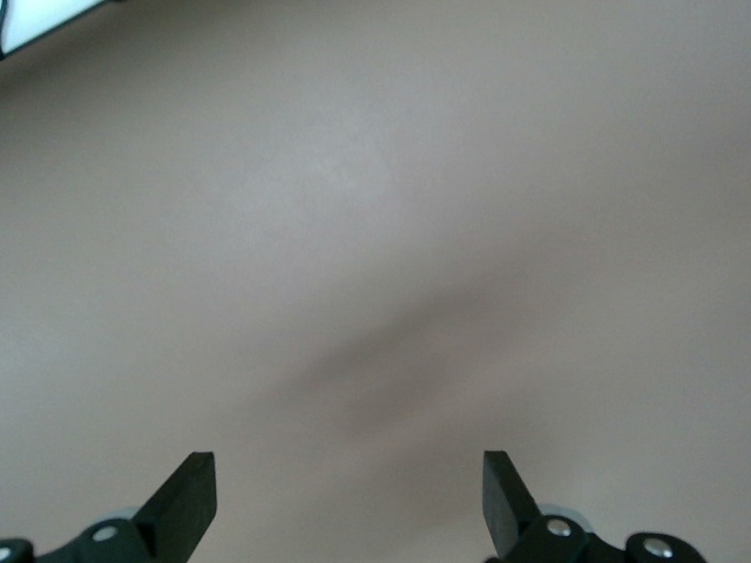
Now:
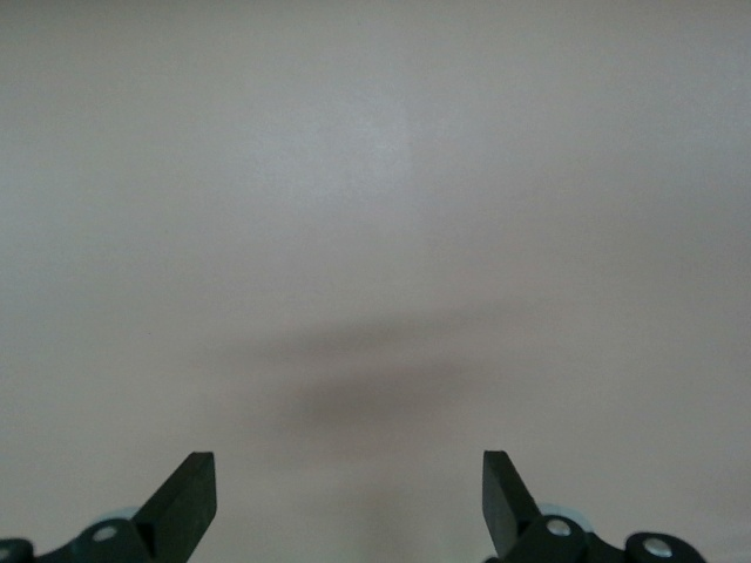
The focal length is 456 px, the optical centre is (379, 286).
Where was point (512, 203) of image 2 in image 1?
[523, 201]
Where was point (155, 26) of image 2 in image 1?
[91, 162]
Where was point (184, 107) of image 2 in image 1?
[151, 232]
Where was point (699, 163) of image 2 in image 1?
[712, 82]
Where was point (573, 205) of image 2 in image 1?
[589, 179]
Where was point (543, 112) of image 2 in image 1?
[523, 93]
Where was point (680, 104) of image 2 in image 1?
[669, 28]
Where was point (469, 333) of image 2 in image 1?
[526, 350]
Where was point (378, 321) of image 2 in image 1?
[428, 372]
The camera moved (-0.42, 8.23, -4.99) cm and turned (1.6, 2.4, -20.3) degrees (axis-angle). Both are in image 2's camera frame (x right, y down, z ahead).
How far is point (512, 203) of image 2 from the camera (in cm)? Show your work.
Match in image 1: (523, 201)
Lens distortion: small
With the camera's turn undone = (523, 201) rotated by (-1.6, -2.4, 20.3) degrees = (520, 266)
Disparity in y = 266 - 203 = 63 px
Pixels from centre = 266 - 286 = -20 px
Depth = (focal length · move down - pixels from centre · move ahead) / disparity = (456 · 8.23 - (-20) · (-4.99)) / 63 = (3752.88 - 99.8) / 63 = 3653.08 / 63 = 58.0 cm
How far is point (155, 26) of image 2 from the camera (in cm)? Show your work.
Match in image 1: (91, 162)
Lens distortion: small
With the camera's turn undone = (91, 162) rotated by (-1.6, -2.4, 20.3) degrees = (127, 76)
Disparity in y = 76 - 26 = 50 px
Pixels from centre = 76 - 286 = -210 px
Depth = (focal length · move down - pixels from centre · move ahead) / disparity = (456 · 8.23 - (-210) · (-4.99)) / 50 = (3752.88 - 1047.9) / 50 = 2704.98 / 50 = 54.1 cm
